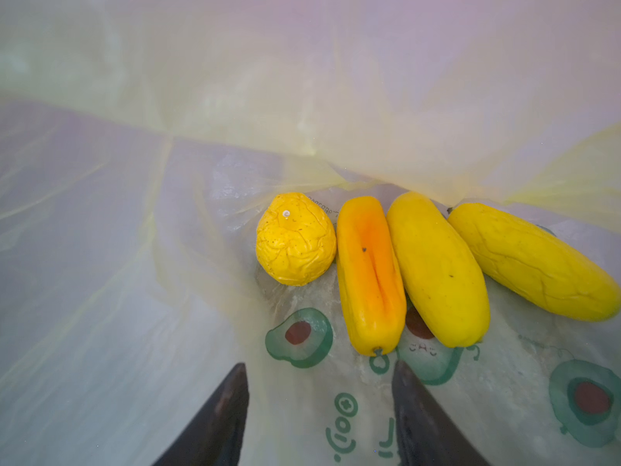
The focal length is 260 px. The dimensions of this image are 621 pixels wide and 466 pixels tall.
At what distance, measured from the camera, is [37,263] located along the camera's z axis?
10.85 inches

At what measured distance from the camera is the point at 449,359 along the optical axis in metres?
0.195

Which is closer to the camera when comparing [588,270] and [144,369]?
[588,270]

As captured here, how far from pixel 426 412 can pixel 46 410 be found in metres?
0.279

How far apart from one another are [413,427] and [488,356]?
16.2 centimetres

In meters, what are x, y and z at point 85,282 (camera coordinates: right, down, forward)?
(-0.216, 0.045, 0.259)

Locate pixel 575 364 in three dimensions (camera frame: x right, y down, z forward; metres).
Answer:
(0.192, 0.089, 0.185)

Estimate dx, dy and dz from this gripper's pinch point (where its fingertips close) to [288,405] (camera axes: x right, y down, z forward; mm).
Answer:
(-17, 67, 96)

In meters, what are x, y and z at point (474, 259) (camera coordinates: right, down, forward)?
(0.121, 0.018, 0.190)

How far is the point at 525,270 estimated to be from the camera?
18.1 centimetres

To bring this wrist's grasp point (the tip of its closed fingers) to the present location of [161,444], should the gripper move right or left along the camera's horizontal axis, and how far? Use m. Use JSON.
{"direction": "left", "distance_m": 0.105}

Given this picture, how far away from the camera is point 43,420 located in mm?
202

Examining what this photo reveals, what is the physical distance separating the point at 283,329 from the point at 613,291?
8.96 inches

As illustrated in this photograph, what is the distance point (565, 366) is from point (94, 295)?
1.289ft

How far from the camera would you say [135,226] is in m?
0.290

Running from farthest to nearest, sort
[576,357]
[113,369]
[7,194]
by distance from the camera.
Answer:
1. [7,194]
2. [113,369]
3. [576,357]

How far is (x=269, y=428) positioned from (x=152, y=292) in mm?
152

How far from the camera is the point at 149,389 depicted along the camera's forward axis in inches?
8.10

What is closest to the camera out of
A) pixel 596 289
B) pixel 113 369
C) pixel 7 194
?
pixel 596 289

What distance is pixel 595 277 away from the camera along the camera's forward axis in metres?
0.165

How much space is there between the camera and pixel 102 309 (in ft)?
0.797

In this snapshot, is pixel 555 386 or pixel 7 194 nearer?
pixel 555 386

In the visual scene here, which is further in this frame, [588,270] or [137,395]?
[137,395]

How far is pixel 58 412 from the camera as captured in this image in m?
0.204

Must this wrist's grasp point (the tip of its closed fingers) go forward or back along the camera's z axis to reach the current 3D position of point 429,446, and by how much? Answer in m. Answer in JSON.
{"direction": "back", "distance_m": 0.031}

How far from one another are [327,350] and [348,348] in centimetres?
1.6

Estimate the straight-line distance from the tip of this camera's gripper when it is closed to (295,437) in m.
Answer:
0.120
